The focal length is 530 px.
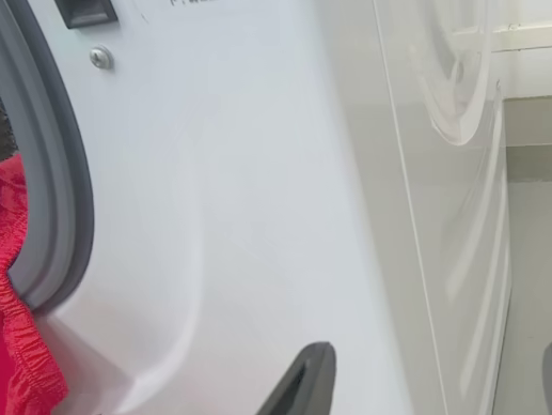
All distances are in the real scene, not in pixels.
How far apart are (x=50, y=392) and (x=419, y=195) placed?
26.8 centimetres

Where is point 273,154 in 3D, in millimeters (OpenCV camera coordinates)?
(0, -19, 209)

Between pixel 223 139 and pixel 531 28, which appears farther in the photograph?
pixel 531 28

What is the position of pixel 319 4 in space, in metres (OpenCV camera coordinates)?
(0.014, -0.062, 0.180)

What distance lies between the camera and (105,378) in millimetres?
376

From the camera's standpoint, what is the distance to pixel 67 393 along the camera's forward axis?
37.8 centimetres

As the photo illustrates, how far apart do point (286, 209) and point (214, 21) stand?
68 millimetres

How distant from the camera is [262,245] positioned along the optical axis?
23.5cm

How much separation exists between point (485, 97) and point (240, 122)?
362 millimetres

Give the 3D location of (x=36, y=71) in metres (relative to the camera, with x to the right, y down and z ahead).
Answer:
(-0.097, -0.054, 0.267)

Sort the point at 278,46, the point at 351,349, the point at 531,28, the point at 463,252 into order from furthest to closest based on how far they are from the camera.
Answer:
the point at 531,28, the point at 463,252, the point at 351,349, the point at 278,46

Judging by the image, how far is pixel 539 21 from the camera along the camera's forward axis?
1064 mm

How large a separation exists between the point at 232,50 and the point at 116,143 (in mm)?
94

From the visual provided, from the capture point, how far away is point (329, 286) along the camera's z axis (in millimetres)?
231

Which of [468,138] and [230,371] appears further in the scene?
[468,138]

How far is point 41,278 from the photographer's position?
349 mm

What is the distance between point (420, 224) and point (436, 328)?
71mm

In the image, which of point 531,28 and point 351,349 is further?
point 531,28

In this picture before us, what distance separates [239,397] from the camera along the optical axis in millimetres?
305

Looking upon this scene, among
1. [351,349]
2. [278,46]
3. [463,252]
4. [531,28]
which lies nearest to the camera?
[278,46]

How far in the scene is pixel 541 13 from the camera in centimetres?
105.8

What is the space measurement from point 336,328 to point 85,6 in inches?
6.22

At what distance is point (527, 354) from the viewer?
60.9 cm
